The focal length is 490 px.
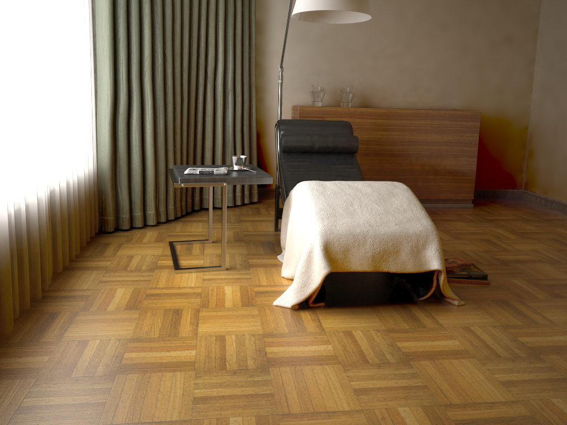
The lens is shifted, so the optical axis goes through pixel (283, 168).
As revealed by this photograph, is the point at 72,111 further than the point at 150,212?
No

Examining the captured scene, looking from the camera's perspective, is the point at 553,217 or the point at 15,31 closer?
the point at 15,31

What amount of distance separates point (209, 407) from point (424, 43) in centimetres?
408

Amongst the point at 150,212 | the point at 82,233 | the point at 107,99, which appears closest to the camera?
the point at 82,233

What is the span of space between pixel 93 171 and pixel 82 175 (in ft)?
1.04

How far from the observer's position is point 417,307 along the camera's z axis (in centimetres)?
229

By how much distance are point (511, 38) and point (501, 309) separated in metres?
3.42

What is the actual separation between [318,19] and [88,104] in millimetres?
1500

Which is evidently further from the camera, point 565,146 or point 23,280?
point 565,146

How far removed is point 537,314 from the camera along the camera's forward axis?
2247mm

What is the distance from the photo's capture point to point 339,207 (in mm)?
2375

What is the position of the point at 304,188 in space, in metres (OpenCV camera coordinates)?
(0.11, 0.11, 2.53)

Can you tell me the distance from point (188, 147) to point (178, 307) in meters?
1.89

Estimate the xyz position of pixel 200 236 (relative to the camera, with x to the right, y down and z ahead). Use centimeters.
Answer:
(-57, 47, 335)

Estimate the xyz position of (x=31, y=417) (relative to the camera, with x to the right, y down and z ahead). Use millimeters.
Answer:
(-736, 729, 1430)

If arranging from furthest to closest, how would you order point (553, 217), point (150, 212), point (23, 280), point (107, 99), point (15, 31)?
point (553, 217), point (150, 212), point (107, 99), point (23, 280), point (15, 31)

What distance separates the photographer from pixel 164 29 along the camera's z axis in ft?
11.6

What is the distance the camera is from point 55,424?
1402 mm

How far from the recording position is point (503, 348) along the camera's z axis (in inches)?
75.7

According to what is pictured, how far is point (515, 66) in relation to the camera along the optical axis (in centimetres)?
488

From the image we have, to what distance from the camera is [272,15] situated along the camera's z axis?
4.49m

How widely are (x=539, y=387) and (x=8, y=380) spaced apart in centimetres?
178

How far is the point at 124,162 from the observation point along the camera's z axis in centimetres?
337
